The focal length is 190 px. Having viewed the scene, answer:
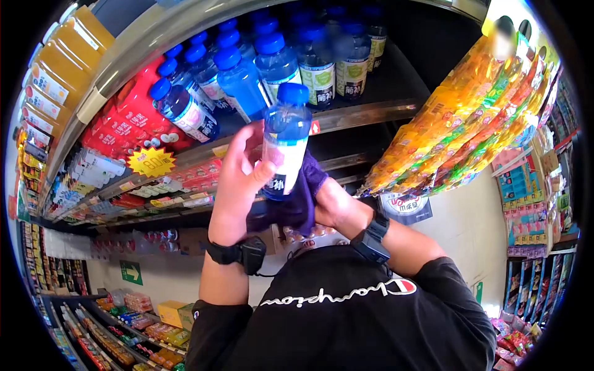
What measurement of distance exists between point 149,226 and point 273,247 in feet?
3.748

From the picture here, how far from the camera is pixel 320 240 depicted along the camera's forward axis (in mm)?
1303

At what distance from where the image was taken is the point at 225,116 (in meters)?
0.414

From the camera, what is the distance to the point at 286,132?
9.48 inches

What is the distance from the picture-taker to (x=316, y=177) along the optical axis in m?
0.294

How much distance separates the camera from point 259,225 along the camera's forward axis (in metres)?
0.368

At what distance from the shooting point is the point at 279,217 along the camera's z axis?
1.087 feet

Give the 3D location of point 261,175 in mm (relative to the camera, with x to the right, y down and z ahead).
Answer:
(-41, -2, 223)

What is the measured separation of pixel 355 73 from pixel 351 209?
235 millimetres

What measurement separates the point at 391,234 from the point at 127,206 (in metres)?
1.058

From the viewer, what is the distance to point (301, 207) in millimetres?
304

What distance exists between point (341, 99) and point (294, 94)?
0.595 ft

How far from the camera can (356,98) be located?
361 millimetres

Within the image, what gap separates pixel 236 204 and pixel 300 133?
0.421 ft

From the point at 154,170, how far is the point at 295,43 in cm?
45.7

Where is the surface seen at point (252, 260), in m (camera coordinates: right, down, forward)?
(-0.069, 0.130, 0.274)

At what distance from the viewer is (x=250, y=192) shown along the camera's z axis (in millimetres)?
237

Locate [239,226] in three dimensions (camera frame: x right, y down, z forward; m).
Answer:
(-0.085, 0.074, 0.270)
